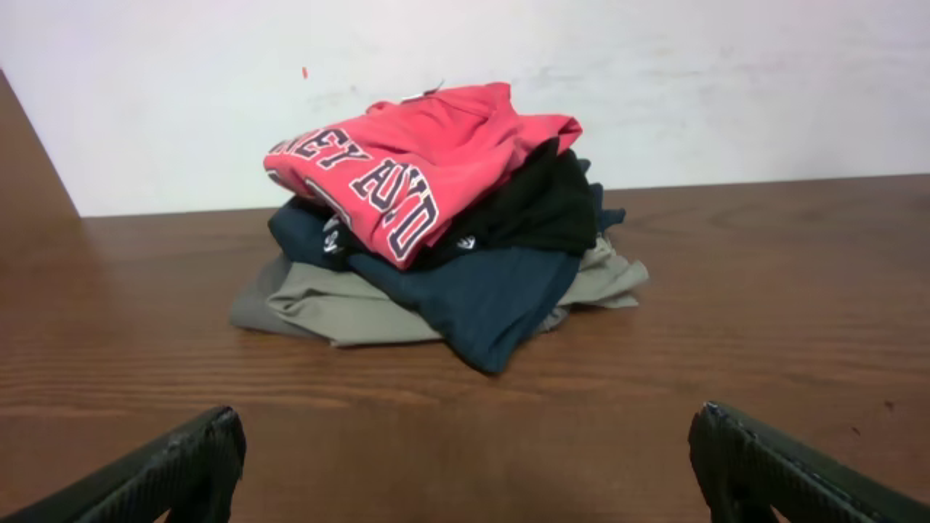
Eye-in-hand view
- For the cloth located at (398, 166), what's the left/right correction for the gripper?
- 2.0 inches to the left.
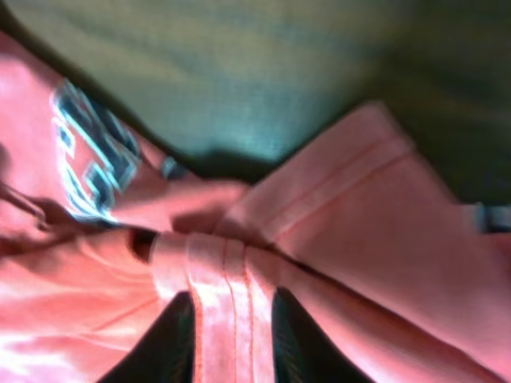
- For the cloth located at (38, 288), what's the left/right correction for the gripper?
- 3.7 inches to the left.
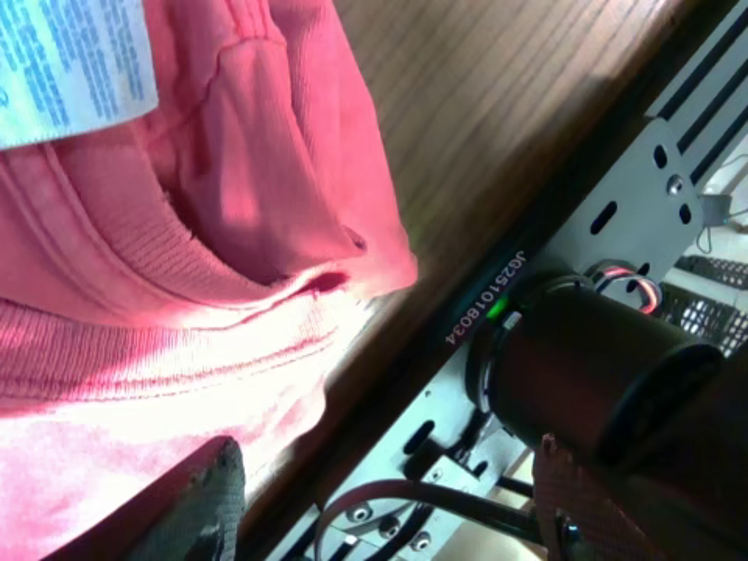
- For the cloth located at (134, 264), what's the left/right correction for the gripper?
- 2.0 inches to the left.
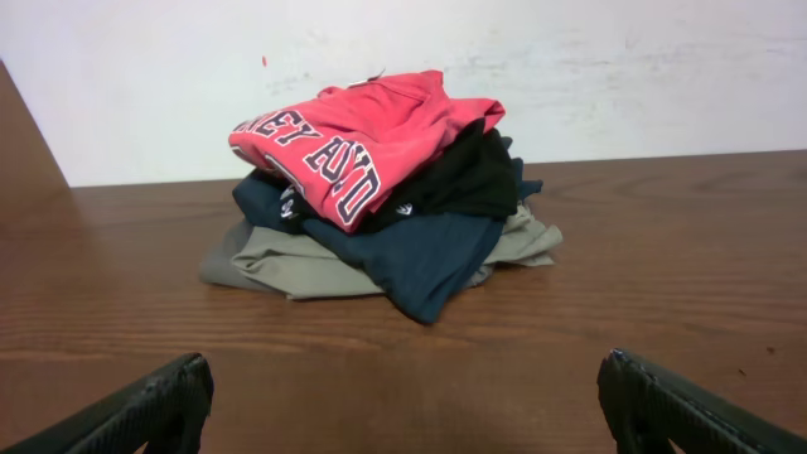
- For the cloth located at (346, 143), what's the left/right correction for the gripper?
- 2.0 inches to the left.
